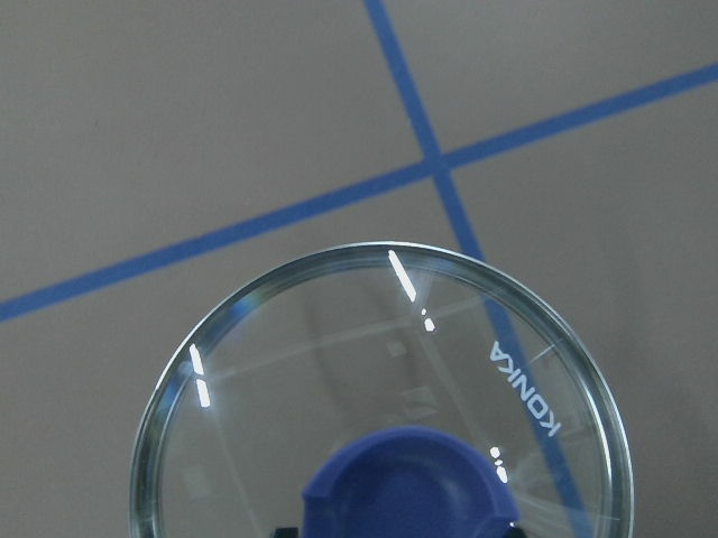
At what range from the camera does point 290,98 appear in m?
0.278

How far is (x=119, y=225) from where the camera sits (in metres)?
0.268

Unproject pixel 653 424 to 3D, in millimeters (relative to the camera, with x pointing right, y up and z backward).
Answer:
(153, -80, -271)

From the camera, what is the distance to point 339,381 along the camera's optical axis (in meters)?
0.268

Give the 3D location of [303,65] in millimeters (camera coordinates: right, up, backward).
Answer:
(-30, 111, -280)

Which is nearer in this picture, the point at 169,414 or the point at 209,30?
the point at 169,414

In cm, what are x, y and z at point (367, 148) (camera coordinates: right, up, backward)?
(0.4, 6.5, -27.7)

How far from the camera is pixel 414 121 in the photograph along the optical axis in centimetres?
27.9

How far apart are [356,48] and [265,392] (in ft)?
0.617

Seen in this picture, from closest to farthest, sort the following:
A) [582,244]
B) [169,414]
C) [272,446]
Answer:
[169,414]
[272,446]
[582,244]

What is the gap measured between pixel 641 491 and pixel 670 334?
0.083m

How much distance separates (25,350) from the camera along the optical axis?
0.261 meters

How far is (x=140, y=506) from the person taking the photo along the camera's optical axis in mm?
196

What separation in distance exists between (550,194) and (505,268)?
0.154ft

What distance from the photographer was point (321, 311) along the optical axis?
0.265m

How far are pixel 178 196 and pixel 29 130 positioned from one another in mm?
86

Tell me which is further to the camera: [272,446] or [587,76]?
[587,76]

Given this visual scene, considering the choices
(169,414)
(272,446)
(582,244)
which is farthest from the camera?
(582,244)

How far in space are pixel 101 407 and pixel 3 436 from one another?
0.050 metres

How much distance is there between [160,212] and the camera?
0.270 m

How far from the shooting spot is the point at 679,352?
0.899 ft

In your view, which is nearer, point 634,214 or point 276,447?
point 276,447

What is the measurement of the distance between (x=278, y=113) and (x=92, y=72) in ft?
0.331
